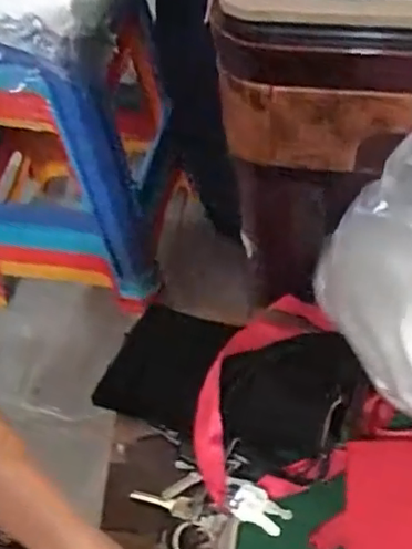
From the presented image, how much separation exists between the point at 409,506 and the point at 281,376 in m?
0.137

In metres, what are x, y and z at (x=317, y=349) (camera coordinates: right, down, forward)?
(0.086, 0.058, 0.525)

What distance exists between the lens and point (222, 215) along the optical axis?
1.349m

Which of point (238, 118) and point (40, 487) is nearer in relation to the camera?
point (40, 487)

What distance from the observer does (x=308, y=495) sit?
480 millimetres

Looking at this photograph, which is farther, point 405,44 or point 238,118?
point 238,118

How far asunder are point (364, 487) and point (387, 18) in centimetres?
30.1

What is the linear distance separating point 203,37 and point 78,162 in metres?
0.320

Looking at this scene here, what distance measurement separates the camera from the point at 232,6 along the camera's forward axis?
1.445 ft

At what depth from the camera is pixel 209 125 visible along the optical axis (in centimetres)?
125.1

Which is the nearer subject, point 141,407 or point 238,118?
point 238,118

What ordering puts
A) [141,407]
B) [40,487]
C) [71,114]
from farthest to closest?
[71,114], [141,407], [40,487]

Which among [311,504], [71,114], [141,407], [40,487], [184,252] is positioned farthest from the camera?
[184,252]

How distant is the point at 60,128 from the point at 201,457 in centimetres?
60.6

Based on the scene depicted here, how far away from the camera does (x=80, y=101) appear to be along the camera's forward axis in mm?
923

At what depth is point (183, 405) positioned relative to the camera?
54.0 centimetres

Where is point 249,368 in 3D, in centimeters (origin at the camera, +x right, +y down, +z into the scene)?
(3.4, 7.3, 52.4)

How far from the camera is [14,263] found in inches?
46.39

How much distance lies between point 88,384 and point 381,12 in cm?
99.7

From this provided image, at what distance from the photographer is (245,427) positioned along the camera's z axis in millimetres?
509

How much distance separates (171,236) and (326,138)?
0.945 metres

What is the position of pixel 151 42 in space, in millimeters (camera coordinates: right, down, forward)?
(-88, -375, 1183)

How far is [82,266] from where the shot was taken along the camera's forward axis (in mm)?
1139
